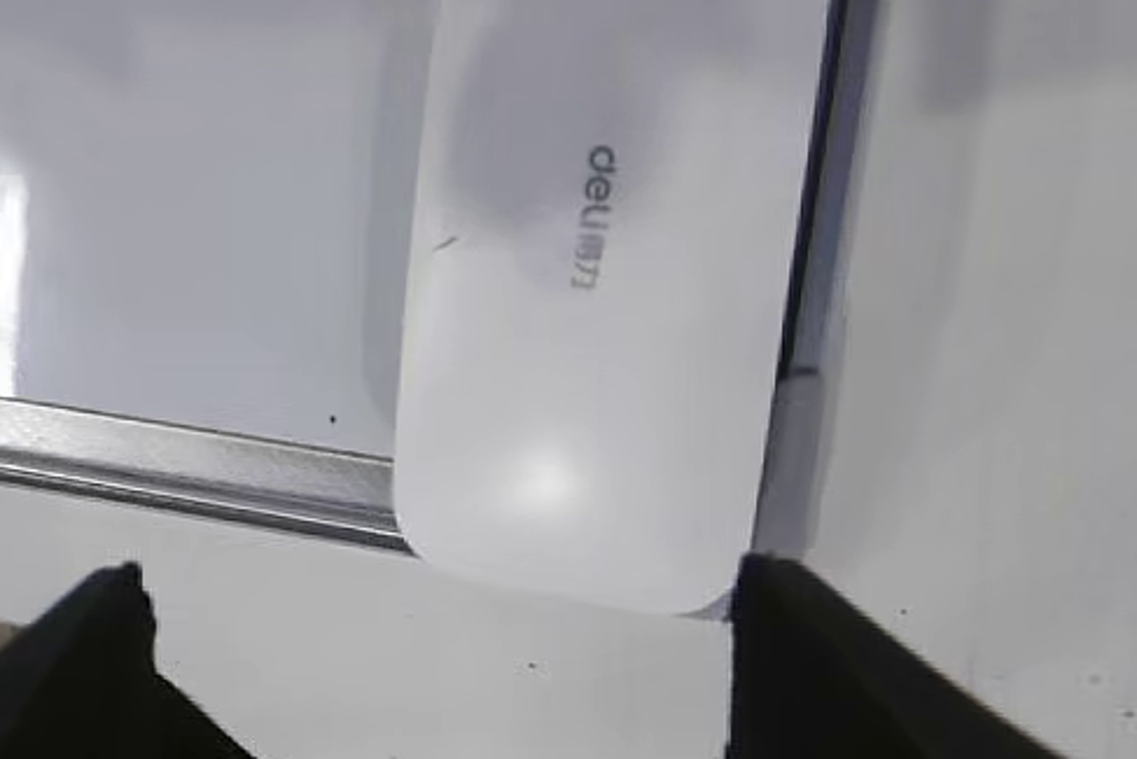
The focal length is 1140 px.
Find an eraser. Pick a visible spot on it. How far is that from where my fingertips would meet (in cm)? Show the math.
Where the fingertips would meet: at (435, 634), depth ≈ 12.1 cm
Eraser: at (617, 227), depth ≈ 18.3 cm
Forward = object depth − fingertip depth = 18.3 − 12.1 = 6.2 cm
Right of the fingertips ≈ 2.8 cm
Down from the fingertips ≈ -5.2 cm
Distance = √(forward² + right² + down²) = √(6.2² + 2.8² + (-5.2)²) = 8.6 cm
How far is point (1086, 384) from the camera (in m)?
0.210
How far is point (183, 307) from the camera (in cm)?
24.2
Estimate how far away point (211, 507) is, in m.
0.247
